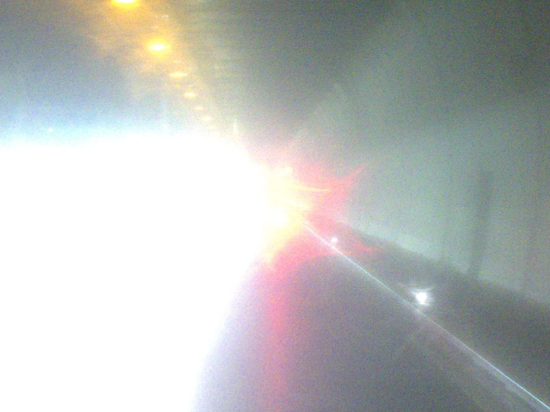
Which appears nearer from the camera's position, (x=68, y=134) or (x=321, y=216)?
(x=321, y=216)

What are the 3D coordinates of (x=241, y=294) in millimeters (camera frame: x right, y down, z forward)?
(-529, 1397, 28636)

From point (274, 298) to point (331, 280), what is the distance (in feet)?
3.11

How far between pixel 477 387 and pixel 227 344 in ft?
48.5

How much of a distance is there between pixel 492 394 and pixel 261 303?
15207mm

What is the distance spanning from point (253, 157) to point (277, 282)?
201 cm

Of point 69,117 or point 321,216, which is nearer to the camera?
point 321,216

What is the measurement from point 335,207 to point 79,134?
4430cm

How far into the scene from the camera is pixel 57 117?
2828 inches

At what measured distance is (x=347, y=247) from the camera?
94.0ft

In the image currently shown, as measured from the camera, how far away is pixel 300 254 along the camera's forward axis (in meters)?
28.7

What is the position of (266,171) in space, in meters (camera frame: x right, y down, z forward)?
(-0.14, -0.54, 28.61)

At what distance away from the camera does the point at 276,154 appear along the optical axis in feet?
94.1

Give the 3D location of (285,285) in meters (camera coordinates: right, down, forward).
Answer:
(0.17, 1.25, 28.64)

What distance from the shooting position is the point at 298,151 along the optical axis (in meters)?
28.4

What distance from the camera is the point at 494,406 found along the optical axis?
12767 mm

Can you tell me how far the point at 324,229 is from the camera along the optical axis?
2856 cm

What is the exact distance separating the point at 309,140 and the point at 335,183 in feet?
2.61

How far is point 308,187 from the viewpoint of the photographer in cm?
2864

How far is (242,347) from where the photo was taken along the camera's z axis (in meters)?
28.6
